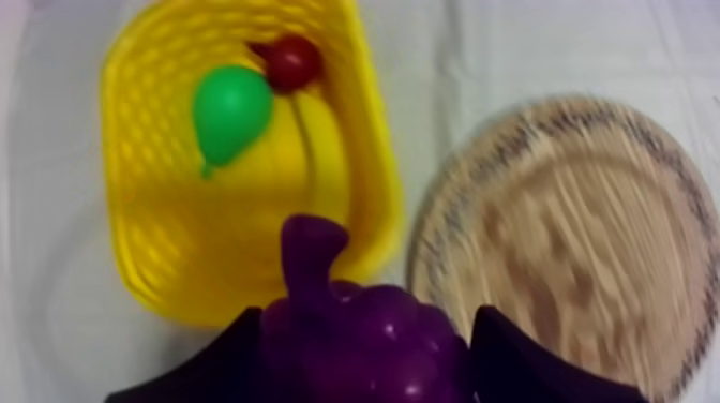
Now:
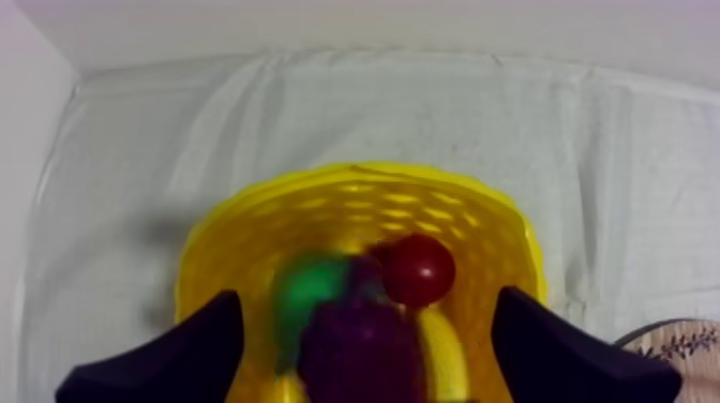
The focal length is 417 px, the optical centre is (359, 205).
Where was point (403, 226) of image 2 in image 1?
[275, 32]
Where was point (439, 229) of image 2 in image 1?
[301, 26]
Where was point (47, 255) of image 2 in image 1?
[20, 149]
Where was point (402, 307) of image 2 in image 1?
[286, 97]
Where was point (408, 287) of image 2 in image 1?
[286, 78]
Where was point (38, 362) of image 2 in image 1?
[21, 242]
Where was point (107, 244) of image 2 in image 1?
[66, 120]
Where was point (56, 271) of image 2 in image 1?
[28, 159]
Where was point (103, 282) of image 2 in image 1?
[65, 151]
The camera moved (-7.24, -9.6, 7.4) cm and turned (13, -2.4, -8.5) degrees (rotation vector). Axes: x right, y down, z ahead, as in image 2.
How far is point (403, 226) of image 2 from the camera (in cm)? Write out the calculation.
Same point in image 1: (275, 32)
Lens distortion: too large to triangulate
Depth by eye: about 28.7 cm
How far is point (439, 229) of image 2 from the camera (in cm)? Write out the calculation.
Same point in image 1: (301, 26)
Lens distortion: too large to triangulate
Depth by eye: about 27.7 cm
